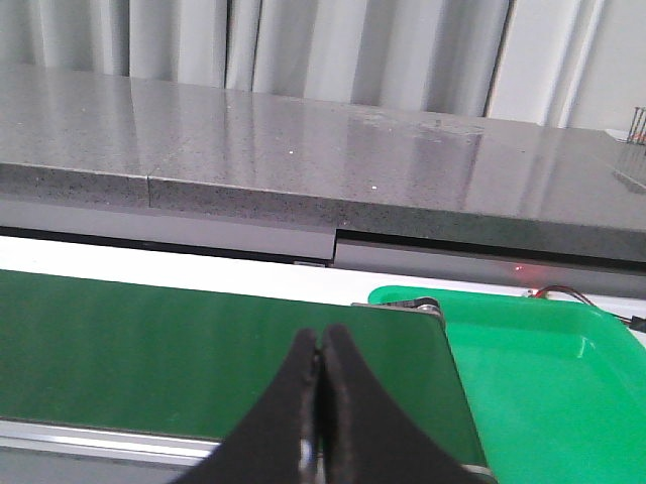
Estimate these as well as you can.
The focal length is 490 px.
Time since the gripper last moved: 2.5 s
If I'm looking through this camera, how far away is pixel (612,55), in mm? Around 1039 millimetres
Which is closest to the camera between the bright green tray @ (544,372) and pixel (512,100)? The bright green tray @ (544,372)
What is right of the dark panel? A bright green tray-like object is to the right of the dark panel.
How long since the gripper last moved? The gripper last moved 2.5 s ago.
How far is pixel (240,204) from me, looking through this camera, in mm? Around 581 millimetres
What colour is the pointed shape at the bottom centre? Black or very dark grey
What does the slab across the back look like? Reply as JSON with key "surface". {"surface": "grey, speckled, stone-like slab"}
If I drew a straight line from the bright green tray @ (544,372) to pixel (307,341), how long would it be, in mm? Around 438 millimetres
